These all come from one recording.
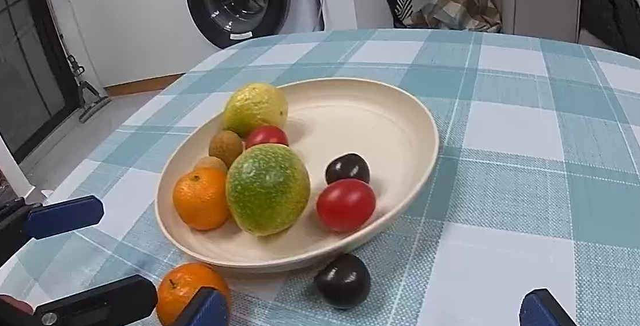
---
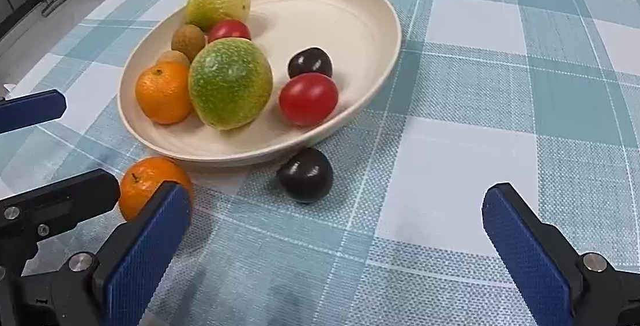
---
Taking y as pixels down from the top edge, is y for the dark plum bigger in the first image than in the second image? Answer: yes
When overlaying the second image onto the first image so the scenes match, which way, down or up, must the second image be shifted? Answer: down
